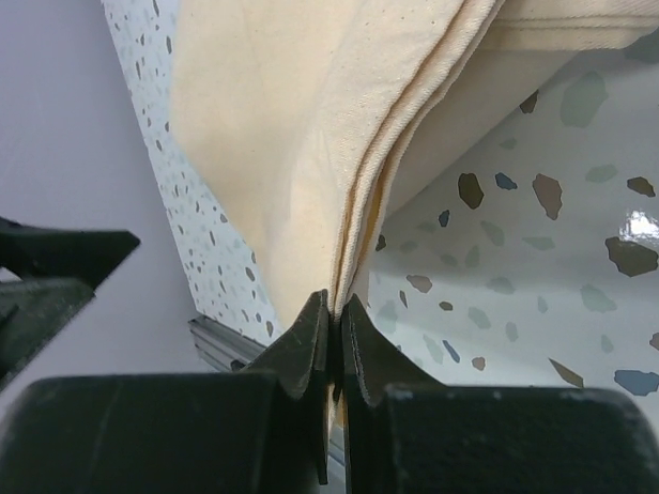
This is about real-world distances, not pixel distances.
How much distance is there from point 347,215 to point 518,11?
0.238 ft

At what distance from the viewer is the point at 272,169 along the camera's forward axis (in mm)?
247

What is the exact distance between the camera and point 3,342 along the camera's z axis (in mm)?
209

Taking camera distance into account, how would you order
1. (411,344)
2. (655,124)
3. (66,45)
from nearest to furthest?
(655,124) → (411,344) → (66,45)

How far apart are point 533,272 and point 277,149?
0.150 metres

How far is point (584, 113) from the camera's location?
162 mm

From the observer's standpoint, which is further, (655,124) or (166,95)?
(166,95)

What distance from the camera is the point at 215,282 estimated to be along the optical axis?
1.959ft

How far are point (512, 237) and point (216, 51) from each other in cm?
19.4

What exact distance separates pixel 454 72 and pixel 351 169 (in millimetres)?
40

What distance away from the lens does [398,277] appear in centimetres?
28.1

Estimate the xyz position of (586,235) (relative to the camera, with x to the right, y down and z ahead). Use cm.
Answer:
(10.9, -0.5, 17.5)

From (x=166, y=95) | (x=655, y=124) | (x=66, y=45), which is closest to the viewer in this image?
(x=655, y=124)

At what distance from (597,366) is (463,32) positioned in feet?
0.532

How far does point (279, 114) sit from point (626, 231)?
0.565ft

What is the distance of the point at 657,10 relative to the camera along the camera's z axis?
0.095 m

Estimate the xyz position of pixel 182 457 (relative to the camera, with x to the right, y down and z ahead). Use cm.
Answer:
(-1.1, 1.5, 3.0)

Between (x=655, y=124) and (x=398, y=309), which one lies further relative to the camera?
(x=398, y=309)

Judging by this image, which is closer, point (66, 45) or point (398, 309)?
point (398, 309)

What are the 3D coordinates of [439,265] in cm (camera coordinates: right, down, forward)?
(6.5, 1.1, 24.8)

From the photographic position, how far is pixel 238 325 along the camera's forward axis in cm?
57.5

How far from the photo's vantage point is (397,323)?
29.6cm

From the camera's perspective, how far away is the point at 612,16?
0.328 feet
